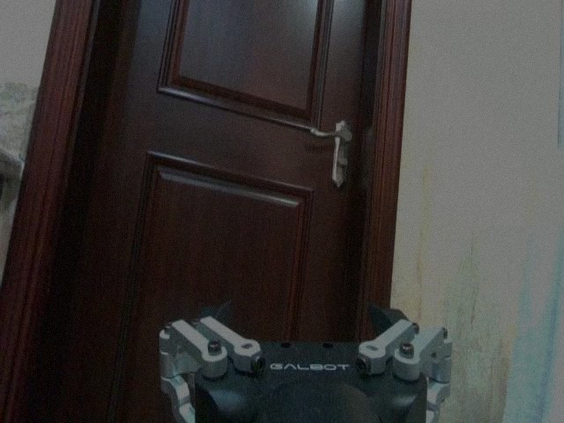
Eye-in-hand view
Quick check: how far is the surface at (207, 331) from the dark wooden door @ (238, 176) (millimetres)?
645 millimetres
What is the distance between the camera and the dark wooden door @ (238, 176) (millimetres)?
776 millimetres
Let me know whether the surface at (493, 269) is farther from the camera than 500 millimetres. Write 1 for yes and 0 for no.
1
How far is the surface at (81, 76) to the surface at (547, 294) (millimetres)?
1253 millimetres
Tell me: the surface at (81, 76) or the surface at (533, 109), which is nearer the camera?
the surface at (81, 76)
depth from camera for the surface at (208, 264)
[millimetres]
744 millimetres
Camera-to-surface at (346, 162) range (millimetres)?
818 millimetres
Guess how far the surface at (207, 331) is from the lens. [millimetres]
148 millimetres
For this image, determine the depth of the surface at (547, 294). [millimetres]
775 millimetres
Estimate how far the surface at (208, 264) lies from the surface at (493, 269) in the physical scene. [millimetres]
760 millimetres
